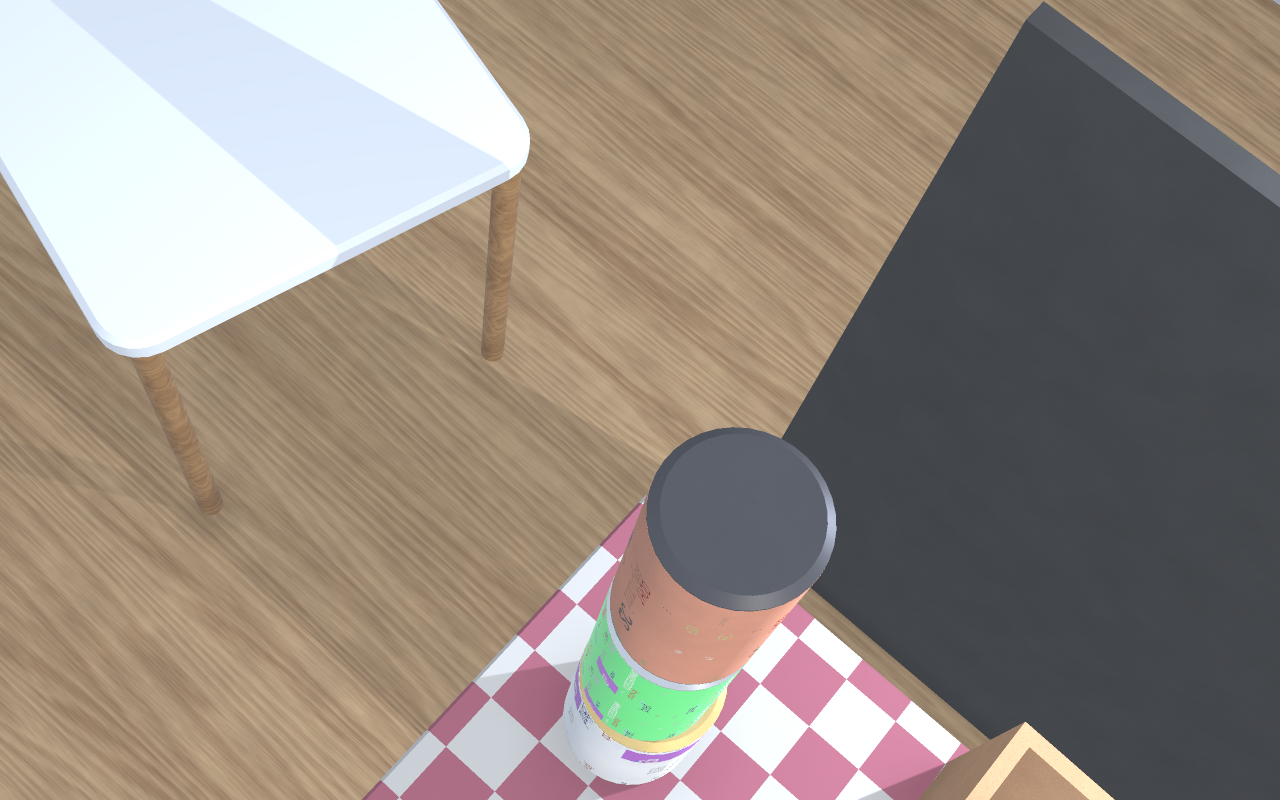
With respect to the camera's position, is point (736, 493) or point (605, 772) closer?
point (736, 493)

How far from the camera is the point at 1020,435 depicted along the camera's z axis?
1199mm

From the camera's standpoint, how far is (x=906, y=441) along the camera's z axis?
133.3cm

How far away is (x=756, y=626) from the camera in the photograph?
50.7cm

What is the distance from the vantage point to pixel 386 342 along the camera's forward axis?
5.851ft

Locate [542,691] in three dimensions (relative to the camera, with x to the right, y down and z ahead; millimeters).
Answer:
(-55, 163, 816)

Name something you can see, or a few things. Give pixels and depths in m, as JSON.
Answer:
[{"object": "can", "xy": [720, 553], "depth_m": 0.487}]

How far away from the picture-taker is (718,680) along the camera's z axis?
59.7 centimetres

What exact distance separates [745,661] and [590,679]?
120mm

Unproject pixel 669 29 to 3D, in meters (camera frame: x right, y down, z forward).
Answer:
(0.041, -0.516, 2.025)

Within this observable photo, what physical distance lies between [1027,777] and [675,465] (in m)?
0.352

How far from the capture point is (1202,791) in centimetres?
141.8

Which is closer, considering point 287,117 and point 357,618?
point 287,117

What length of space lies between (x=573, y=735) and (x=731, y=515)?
1.060ft

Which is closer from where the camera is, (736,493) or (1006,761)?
(736,493)

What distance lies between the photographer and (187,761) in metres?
1.561

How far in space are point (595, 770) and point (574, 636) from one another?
0.261ft

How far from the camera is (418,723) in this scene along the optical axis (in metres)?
1.608
